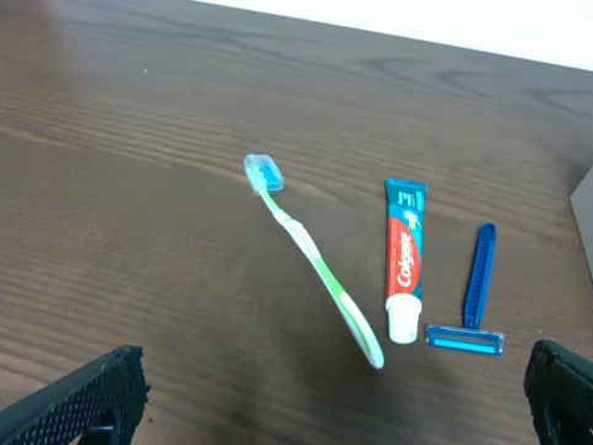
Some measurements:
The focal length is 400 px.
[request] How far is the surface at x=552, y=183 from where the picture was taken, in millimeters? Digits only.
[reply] 347
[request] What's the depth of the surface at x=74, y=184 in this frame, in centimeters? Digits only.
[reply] 32.0
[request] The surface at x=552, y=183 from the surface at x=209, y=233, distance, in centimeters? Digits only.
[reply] 30.4
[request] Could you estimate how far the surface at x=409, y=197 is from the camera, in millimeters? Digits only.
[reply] 307
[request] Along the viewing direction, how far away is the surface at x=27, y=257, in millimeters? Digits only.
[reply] 272
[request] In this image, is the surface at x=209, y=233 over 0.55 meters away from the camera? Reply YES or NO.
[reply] NO
